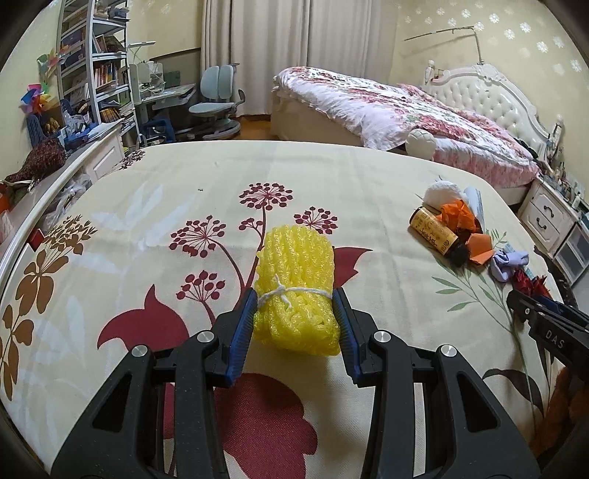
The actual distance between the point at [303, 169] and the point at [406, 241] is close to 0.160 m.
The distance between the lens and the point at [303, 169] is 0.290 m.
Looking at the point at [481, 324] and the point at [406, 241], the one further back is the point at [406, 241].
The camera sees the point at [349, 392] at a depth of 0.107 m.
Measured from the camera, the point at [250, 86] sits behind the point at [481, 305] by 2.102 m.
